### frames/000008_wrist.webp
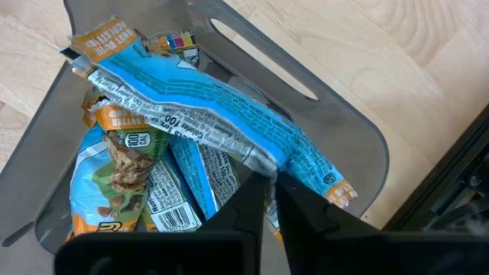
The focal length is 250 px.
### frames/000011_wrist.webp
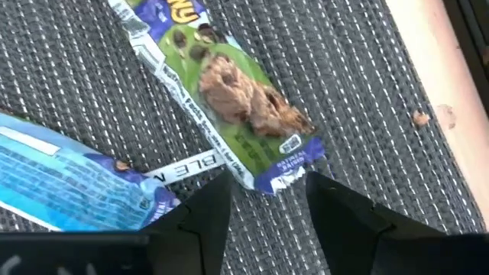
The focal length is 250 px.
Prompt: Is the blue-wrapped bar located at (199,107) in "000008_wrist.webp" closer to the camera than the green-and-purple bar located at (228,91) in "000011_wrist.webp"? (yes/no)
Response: Yes

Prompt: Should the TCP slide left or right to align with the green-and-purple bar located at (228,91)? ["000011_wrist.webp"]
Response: Left

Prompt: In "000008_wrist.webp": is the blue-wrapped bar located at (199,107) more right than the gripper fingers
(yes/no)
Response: No

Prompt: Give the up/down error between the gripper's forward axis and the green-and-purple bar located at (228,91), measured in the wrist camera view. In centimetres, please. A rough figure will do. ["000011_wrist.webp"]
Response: 4 cm up

